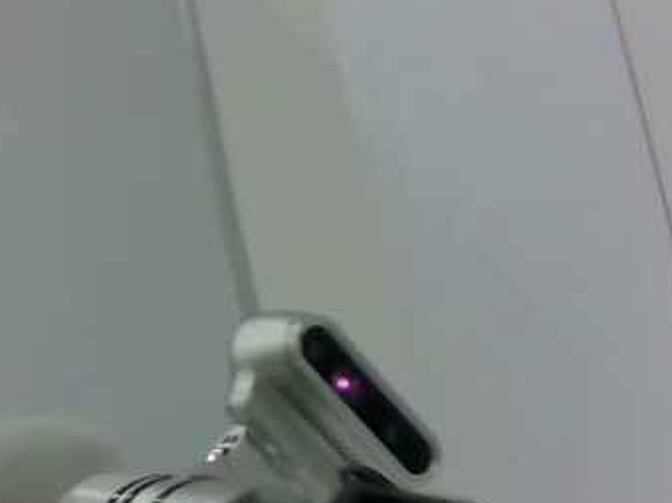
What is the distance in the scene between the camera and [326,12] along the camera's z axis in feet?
3.771

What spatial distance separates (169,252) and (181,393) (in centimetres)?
17.8

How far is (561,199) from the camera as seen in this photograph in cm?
84.4

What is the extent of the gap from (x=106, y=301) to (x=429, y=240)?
58.5cm

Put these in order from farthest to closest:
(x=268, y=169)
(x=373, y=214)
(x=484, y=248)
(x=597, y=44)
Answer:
(x=268, y=169) > (x=373, y=214) > (x=484, y=248) > (x=597, y=44)

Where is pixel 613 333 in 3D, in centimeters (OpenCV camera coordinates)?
(18.2, 5.5, 81.2)

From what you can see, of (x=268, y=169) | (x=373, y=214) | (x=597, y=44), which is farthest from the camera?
(x=268, y=169)

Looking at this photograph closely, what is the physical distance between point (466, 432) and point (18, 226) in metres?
0.716

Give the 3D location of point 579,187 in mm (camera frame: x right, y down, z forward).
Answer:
(162, -42, 827)

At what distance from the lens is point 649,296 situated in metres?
0.777

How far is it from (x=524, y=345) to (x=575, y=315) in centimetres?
7.0

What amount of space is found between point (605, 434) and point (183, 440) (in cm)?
73.1

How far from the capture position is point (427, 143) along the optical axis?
1003 mm

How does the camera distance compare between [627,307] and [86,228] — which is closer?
[627,307]

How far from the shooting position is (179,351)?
1473 mm

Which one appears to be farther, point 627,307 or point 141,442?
point 141,442

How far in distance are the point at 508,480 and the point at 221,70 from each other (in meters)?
0.724

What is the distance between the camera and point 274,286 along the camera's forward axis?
4.610ft

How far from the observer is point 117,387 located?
4.769ft

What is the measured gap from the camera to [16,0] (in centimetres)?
154.4

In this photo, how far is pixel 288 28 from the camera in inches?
49.03

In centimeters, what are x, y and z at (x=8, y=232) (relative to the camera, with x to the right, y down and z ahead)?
(-40.6, -2.4, 147.3)

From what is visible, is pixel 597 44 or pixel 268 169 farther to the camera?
pixel 268 169
